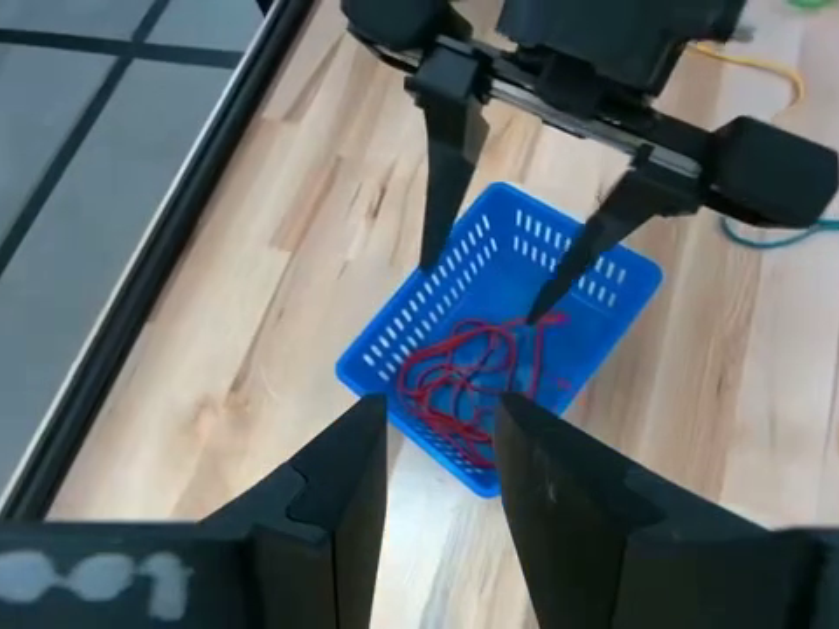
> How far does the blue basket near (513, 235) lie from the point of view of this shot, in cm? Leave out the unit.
36.4
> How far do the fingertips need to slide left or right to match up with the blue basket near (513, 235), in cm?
right: 6.6
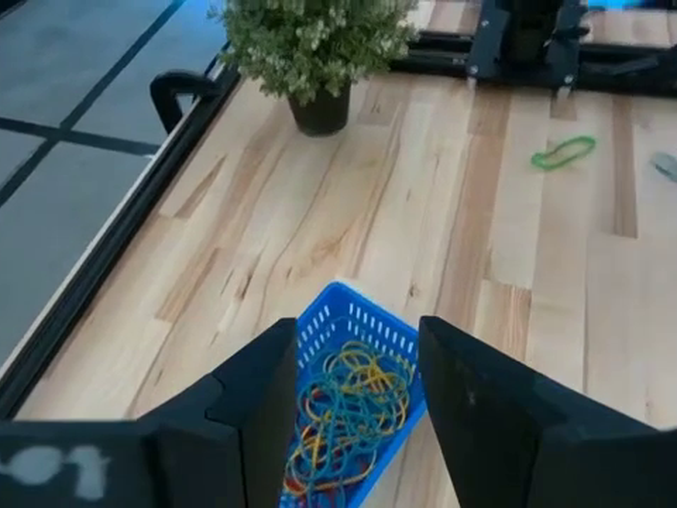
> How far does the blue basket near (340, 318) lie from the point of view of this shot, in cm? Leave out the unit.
38.4
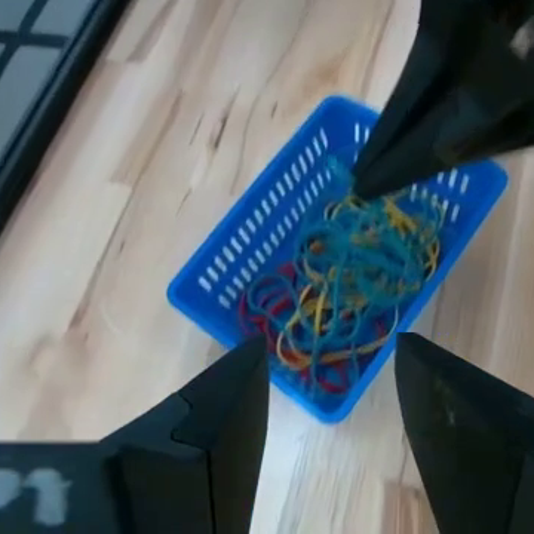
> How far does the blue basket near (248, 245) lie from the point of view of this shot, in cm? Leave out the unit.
28.2
